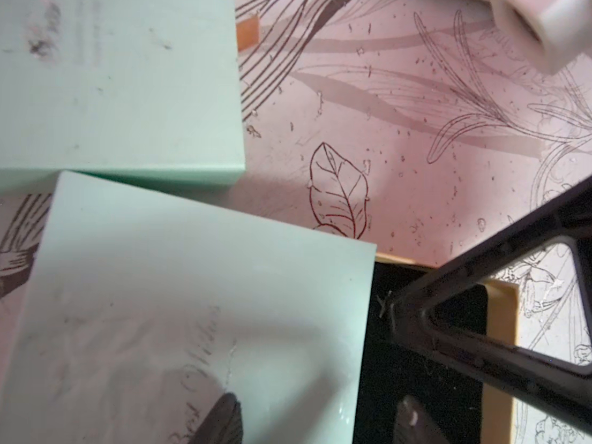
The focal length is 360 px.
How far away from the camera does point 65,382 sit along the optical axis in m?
0.089

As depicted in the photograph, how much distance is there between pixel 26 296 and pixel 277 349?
0.062 metres

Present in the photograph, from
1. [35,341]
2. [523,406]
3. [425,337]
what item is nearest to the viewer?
[35,341]

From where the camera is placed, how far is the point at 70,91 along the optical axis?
95mm

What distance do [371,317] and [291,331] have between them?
0.130 feet

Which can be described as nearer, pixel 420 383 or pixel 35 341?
pixel 35 341

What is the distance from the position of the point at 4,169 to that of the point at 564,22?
0.493 ft

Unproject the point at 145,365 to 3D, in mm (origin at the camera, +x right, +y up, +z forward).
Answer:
(-37, -34, 95)

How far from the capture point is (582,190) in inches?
3.37

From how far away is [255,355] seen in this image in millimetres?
103

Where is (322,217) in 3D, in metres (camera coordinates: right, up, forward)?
(0.011, 0.002, 0.152)

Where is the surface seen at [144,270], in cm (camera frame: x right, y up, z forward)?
(-3.9, -1.2, 9.6)

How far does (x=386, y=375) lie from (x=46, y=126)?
0.422ft

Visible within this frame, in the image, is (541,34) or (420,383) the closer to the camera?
(541,34)

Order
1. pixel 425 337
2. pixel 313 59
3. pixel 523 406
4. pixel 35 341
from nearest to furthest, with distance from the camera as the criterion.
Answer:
pixel 35 341 → pixel 425 337 → pixel 313 59 → pixel 523 406

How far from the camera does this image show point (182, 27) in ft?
0.345

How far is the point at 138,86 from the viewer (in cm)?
10.0

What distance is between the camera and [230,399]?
94 mm

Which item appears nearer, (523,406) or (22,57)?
(22,57)

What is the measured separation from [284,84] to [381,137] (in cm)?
5.0

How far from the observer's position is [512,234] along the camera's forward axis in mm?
100

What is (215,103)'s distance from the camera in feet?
0.347
